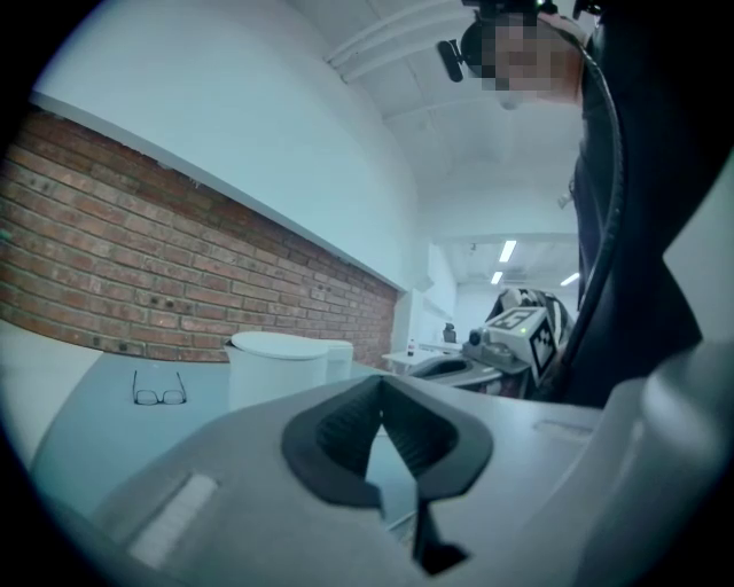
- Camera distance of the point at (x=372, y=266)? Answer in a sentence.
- Measured from the camera, the point at (x=372, y=266) is 1.31 meters away.
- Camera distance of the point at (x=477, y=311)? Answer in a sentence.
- Measured from the camera, the point at (x=477, y=311) is 5.32 meters away.
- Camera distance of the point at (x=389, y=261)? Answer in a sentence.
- Measured from the camera, the point at (x=389, y=261) is 1.55 meters away.
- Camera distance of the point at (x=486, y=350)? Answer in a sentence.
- Measured from the camera, the point at (x=486, y=350) is 0.17 meters away.
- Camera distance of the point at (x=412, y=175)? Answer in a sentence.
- Measured from the camera, the point at (x=412, y=175) is 2.13 meters away.
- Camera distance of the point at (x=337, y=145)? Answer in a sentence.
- Measured from the camera, the point at (x=337, y=145) is 0.93 meters away.
